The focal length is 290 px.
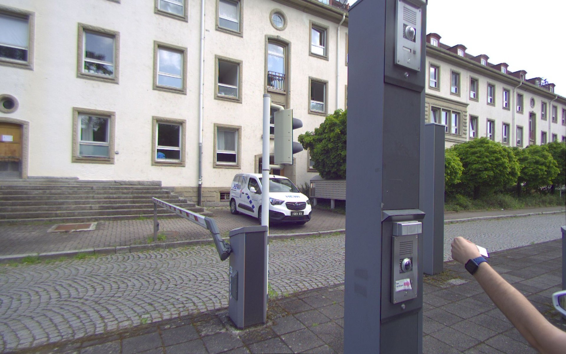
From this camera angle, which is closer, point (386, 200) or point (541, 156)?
point (386, 200)

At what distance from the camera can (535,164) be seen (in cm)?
2100

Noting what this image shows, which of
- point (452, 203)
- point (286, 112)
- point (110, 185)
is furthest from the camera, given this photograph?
point (452, 203)

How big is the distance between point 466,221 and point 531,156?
1384cm

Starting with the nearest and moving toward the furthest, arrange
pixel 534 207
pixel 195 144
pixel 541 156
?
1. pixel 195 144
2. pixel 534 207
3. pixel 541 156

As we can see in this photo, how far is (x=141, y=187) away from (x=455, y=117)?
26.1 metres

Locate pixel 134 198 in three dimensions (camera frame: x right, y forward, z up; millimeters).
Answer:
(-5710, 11002, -707)

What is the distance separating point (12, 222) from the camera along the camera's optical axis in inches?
341

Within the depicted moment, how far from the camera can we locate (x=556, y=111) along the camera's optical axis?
36777mm

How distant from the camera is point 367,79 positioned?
125 cm

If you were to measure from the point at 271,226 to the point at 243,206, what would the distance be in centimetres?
185

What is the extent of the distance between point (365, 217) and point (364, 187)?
7.28 meters

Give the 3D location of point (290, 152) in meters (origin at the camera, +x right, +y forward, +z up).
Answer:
(0.06, 3.20, 0.28)

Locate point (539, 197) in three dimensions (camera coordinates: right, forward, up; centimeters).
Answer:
(2000, 2282, -139)

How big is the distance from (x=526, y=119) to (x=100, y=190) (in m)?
41.0

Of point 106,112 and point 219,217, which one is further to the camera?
point 106,112

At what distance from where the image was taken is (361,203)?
15.2m

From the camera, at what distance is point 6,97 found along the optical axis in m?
11.4

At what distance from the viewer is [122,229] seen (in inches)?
331

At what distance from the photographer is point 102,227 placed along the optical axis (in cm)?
866

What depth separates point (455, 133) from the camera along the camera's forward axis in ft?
84.2

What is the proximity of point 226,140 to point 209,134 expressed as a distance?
3347 millimetres
